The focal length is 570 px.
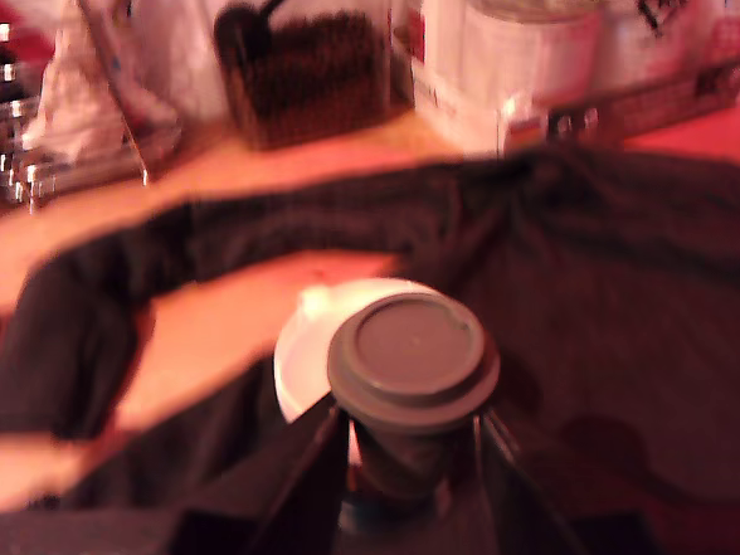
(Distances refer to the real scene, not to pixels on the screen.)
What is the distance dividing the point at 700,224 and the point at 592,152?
0.278ft

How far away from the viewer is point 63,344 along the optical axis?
31.2 centimetres

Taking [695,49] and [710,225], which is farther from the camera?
[695,49]

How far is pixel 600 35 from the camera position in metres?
0.424

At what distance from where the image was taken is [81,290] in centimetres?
33.1

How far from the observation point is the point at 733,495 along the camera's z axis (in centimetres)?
25.4

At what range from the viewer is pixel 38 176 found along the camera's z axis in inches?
17.39

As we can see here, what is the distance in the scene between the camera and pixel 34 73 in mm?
406

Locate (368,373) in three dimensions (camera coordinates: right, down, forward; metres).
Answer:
(0.000, 0.018, 0.106)

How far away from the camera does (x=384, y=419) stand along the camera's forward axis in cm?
10.3

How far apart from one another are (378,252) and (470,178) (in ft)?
0.266

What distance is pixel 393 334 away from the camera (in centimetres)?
11.6

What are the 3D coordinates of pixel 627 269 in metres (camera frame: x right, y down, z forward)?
(0.166, -0.005, 0.364)

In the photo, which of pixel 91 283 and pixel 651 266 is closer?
pixel 91 283

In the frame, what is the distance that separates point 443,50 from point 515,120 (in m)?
0.099

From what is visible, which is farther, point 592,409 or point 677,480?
point 592,409

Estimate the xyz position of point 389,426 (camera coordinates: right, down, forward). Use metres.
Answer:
(0.004, 0.027, 0.103)

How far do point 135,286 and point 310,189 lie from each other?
0.462 ft

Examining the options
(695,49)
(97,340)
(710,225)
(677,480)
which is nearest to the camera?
(677,480)

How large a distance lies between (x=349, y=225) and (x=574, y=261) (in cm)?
15.3

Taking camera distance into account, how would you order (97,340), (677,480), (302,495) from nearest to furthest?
(302,495)
(677,480)
(97,340)

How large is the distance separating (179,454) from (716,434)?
26.2 centimetres

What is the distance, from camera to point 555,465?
0.286 feet
